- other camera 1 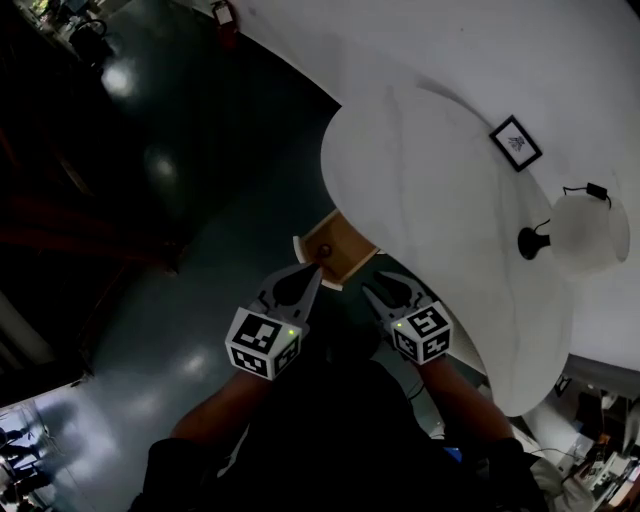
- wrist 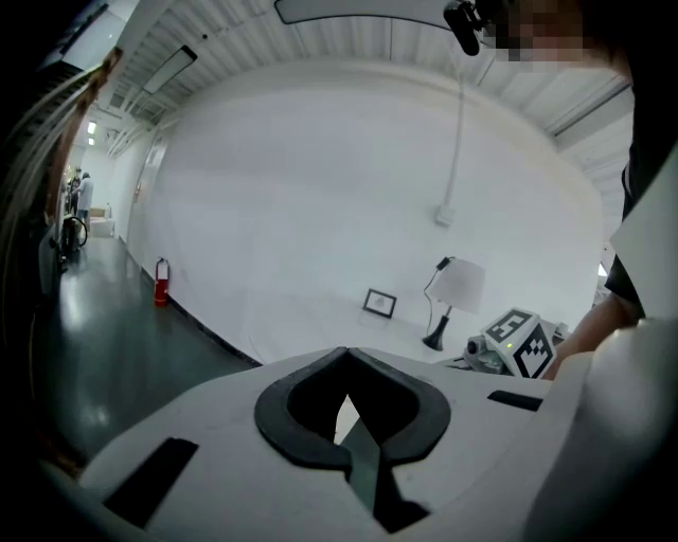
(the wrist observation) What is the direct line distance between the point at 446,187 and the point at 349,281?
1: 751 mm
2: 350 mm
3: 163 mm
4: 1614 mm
1
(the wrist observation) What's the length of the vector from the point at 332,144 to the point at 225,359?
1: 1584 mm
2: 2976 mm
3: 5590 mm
1
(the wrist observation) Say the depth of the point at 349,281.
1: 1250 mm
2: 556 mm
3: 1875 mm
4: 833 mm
4
